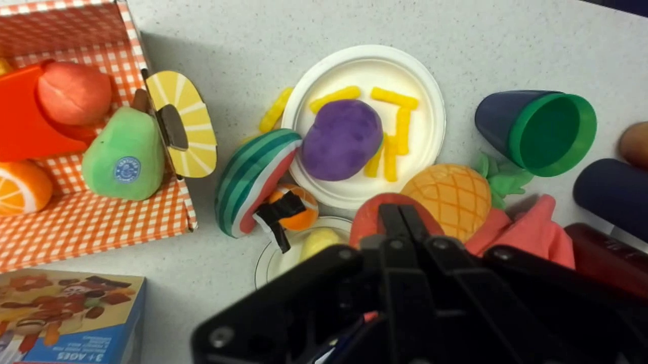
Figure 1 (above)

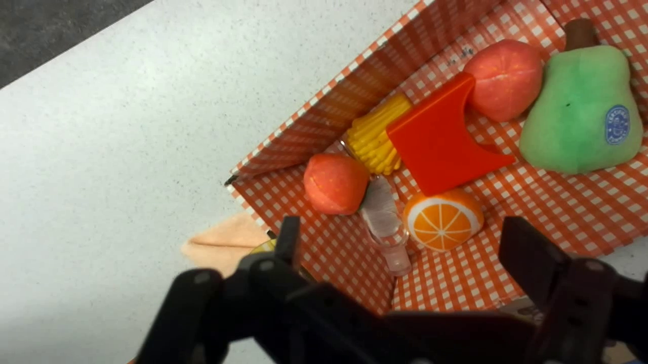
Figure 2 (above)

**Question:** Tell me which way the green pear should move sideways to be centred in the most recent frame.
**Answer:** Left.

